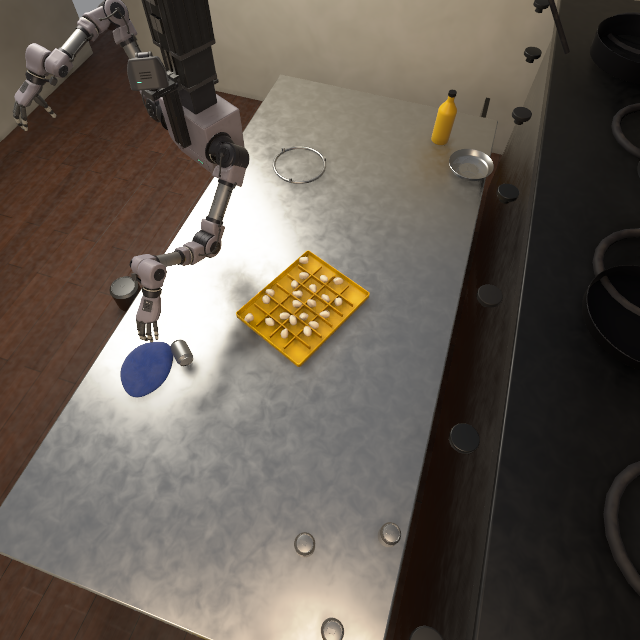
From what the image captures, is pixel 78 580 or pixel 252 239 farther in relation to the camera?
pixel 252 239

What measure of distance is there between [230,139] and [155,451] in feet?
4.000

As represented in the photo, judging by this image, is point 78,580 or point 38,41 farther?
point 38,41

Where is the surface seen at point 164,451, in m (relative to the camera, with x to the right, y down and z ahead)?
(-0.586, 0.495, 1.776)

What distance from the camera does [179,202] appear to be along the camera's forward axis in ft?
11.856

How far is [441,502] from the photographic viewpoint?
2008 mm

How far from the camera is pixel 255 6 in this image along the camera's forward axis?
359.3 cm

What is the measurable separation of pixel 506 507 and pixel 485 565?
14.7 centimetres

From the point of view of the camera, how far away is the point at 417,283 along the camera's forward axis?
2194mm

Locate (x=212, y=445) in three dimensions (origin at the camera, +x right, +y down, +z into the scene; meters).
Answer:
(-0.408, 0.477, 1.790)

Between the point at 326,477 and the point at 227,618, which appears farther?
the point at 326,477

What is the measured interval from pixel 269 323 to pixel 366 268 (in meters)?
0.547

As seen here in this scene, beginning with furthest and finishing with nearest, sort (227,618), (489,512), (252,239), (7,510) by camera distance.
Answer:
(252,239) → (7,510) → (227,618) → (489,512)

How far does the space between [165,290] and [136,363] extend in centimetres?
38.6

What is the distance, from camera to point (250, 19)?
3.689 meters

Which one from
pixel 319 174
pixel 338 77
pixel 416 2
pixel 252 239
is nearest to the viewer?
pixel 252 239

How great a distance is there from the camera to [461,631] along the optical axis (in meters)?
1.269

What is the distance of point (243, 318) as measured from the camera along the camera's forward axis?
207.7 centimetres

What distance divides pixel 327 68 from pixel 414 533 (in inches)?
136.09

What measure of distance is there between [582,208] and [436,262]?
2.294ft

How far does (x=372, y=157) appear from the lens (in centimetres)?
263.7

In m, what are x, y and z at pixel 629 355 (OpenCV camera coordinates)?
(0.889, 0.102, 1.354)

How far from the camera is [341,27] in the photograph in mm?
3516
